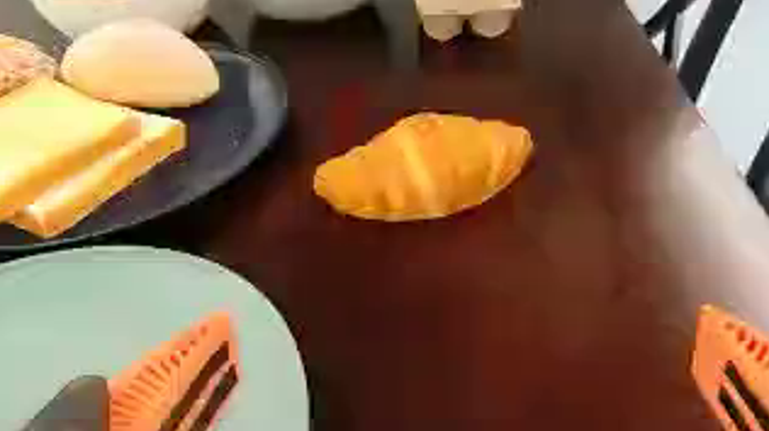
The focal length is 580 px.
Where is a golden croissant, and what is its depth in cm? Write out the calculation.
Position in the image: (429, 166)
Endpoints: (316, 175), (527, 156)
Size in pixels = sqrt((527 - 316)^2 + (175 - 156)^2) = 212 px
Actual size: about 13.3 cm
Depth = focal length * actual size / size in pixels = 580 * 13.3 / 212 = 36.4 cm
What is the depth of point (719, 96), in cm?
180.3
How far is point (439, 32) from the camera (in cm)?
53.2
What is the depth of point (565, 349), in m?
0.285
